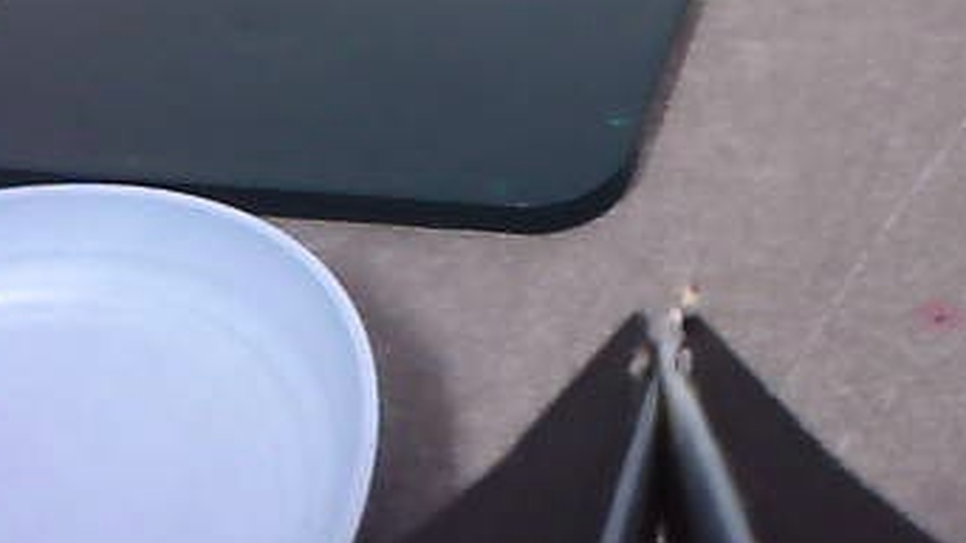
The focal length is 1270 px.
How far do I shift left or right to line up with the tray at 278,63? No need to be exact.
Left: 12 cm

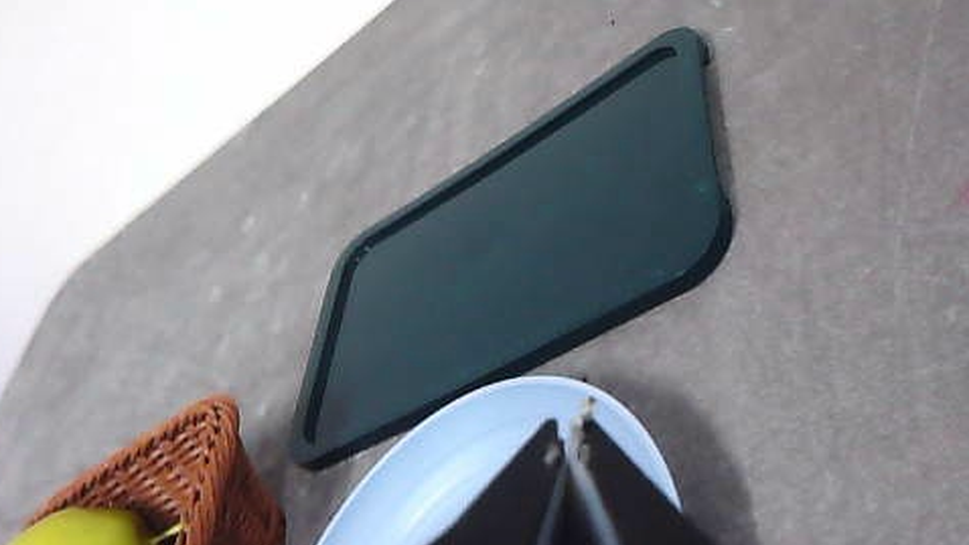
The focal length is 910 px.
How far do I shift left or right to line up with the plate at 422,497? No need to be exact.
Left: 6 cm

